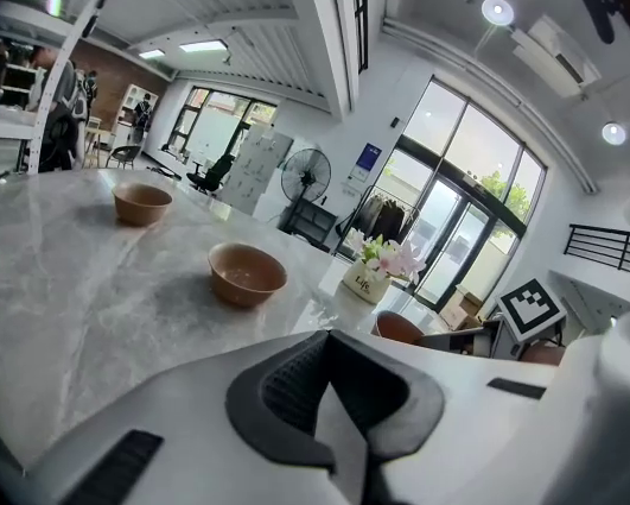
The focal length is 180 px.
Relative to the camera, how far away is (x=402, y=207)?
2.86 meters

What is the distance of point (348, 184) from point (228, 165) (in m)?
2.51

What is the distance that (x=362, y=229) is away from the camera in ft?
9.93

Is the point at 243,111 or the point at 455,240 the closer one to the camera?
the point at 455,240

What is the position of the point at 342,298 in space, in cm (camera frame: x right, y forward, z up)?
(6.2, 40.4, -10.7)

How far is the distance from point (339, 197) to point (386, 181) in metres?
0.98

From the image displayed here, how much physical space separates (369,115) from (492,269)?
416.9 cm

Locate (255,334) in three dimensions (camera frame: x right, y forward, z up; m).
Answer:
(-0.076, 0.213, -0.104)

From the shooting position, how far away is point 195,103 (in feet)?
12.25

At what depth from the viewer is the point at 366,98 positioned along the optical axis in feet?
8.71

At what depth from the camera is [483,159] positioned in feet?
8.45

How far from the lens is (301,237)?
3.12 meters

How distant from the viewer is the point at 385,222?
110.00 inches

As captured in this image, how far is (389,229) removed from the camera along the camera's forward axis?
2.79 meters

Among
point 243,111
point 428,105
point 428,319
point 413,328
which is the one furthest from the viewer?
point 243,111

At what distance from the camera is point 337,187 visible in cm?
312.0

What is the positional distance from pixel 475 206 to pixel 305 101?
4022 millimetres

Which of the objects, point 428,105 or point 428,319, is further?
point 428,105

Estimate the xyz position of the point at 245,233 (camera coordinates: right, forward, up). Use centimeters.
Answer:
(-18.9, 46.9, 5.0)

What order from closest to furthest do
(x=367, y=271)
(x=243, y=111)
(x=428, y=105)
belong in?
(x=367, y=271) → (x=428, y=105) → (x=243, y=111)

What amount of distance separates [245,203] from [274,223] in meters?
0.74

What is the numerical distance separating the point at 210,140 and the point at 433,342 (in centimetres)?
515.5

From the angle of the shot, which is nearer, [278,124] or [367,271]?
[367,271]
